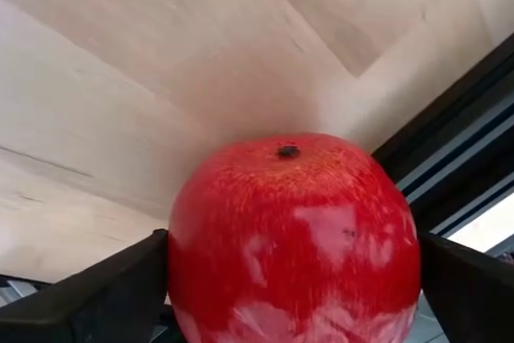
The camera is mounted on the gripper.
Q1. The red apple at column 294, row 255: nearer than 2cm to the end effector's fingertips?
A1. No.

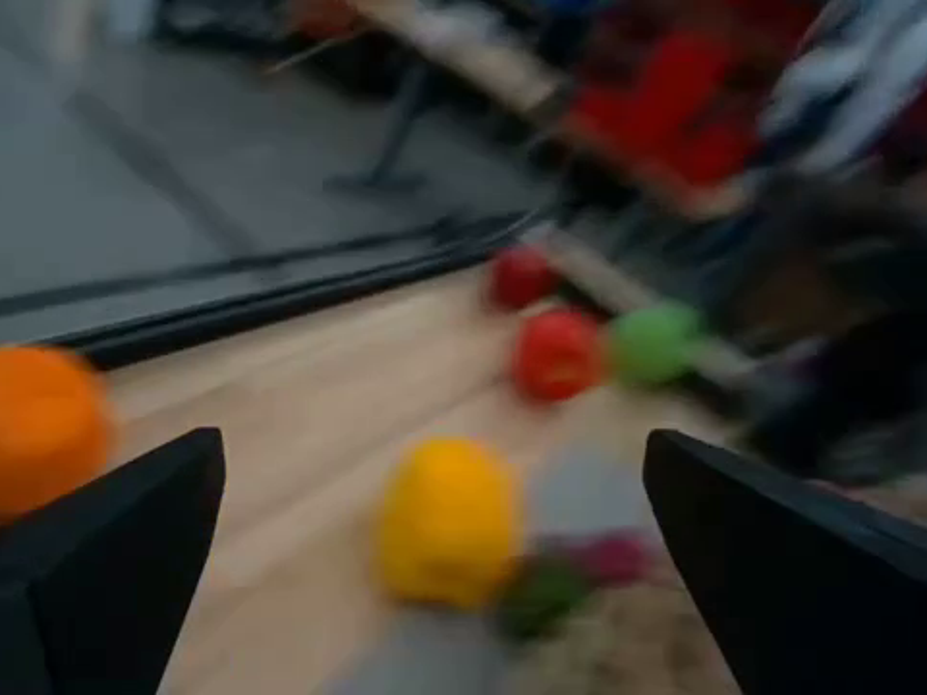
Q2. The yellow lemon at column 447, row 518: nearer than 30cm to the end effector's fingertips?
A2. Yes.

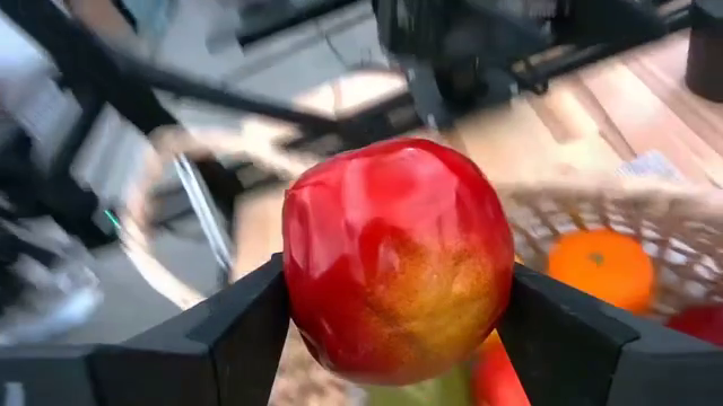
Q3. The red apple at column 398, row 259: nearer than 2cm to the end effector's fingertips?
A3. No.

